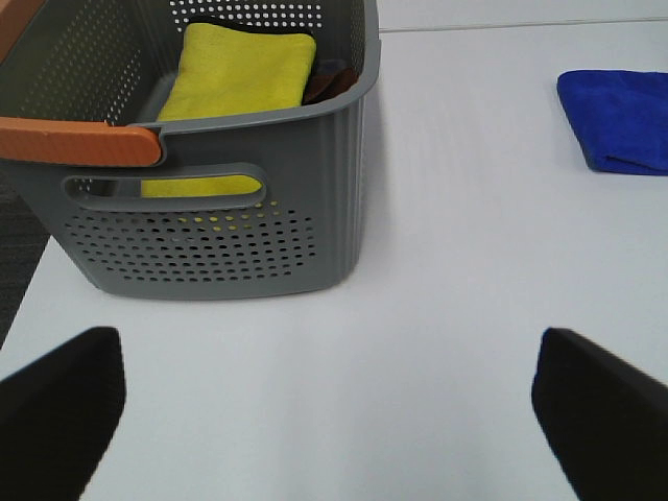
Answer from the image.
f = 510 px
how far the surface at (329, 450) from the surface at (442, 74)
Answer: ~15.5 inches.
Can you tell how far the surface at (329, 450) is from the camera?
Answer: ~12.5 inches.
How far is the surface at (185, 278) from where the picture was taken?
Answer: ~14.1 inches.
